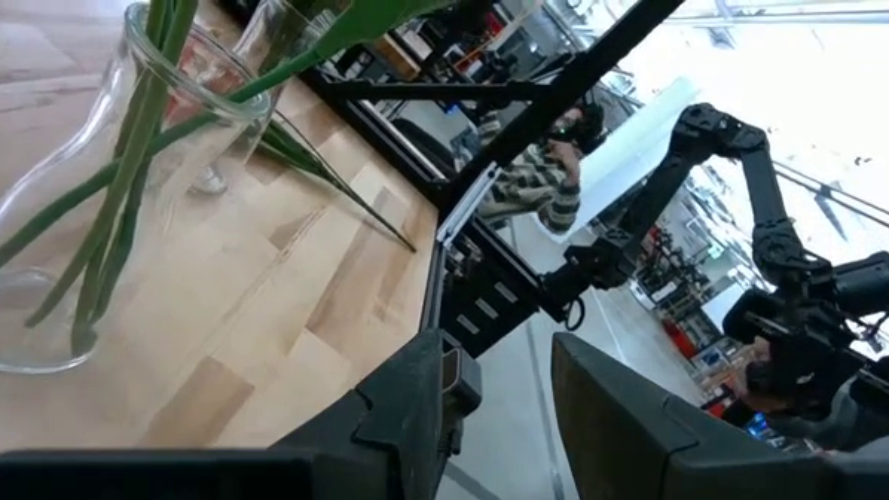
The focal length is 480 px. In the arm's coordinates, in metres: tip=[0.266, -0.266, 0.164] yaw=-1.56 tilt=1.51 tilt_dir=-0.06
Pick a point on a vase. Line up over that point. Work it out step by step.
Vase: at (28, 348)
Going straight down, the gripper lands: below the picture
Offset right in the picture ≈ -0.087 m
Offset up in the picture ≈ 0.066 m
Picture right, in the arm's axes = (cos(yaw), sin(yaw)) = (cos(-1.56), sin(-1.56)) = (0.011, -1.000)
Picture up, in the arm's axes = (-sin(yaw), cos(yaw)) = (1.000, 0.011)
Move = offset right · picture right + offset up · picture up = -0.087 · (0.011, -1.000) + 0.066 · (1.000, 0.011) = (0.065, 0.088) m
Goal = tip + move = (0.266, -0.266) + (0.065, 0.088) = (0.331, -0.178) m
Length of the move = √(0.065² + 0.088²) = 0.109 m
Lined up to begin with (within 0.02 m)? 0.109 ≥ 0.02, so no
